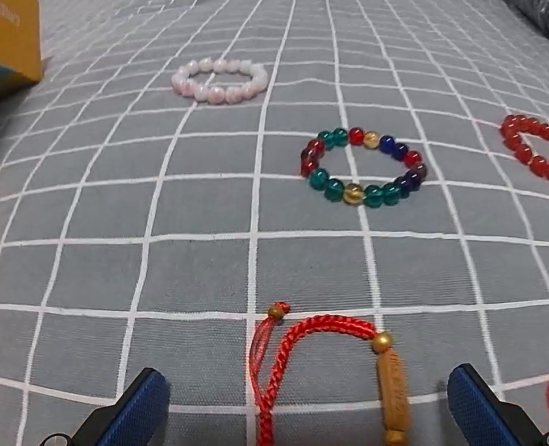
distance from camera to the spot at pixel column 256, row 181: 173 millimetres.
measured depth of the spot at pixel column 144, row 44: 334 millimetres.
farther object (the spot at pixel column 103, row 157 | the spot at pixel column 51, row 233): The spot at pixel column 103, row 157.
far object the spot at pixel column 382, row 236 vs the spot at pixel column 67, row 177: The spot at pixel column 67, row 177.
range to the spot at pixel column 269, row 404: 106 millimetres.
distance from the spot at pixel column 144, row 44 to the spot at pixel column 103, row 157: 216 millimetres.
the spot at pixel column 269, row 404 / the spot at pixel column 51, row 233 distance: 140 millimetres.
